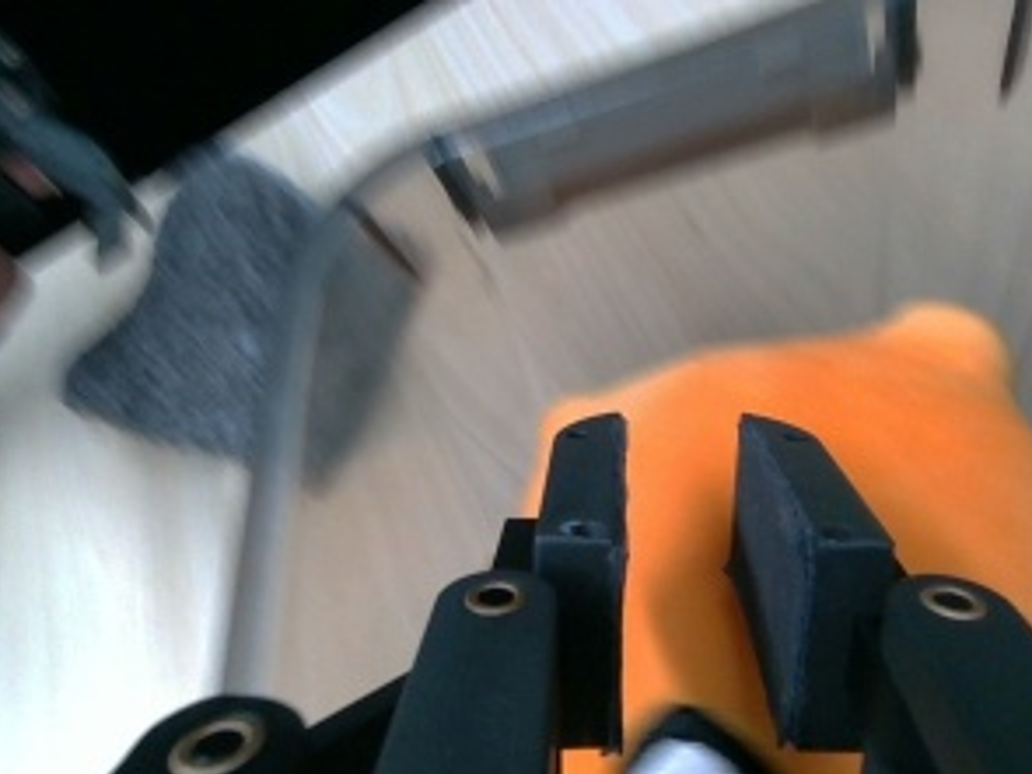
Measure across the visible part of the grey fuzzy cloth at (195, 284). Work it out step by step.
Physical size ≈ 12.5 cm
Opposite edges: (154, 436), (230, 159)
Size in pixels = sqrt((230 - 154)^2 + (436 - 159)^2) = 287 px
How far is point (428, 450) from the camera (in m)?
0.287
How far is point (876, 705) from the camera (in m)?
0.071
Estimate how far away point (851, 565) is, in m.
0.073
